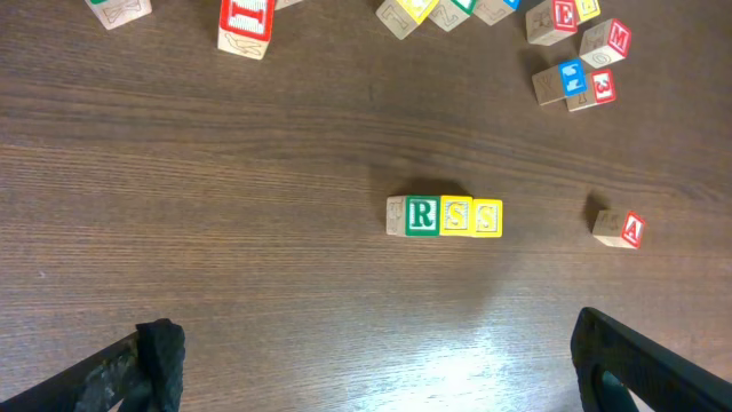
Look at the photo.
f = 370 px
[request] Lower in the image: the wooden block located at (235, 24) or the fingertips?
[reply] the fingertips
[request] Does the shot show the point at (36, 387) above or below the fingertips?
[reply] below
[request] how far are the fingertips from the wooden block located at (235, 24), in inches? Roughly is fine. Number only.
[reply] 8
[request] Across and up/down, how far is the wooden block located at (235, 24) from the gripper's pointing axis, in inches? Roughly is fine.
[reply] 3 left, 3 up
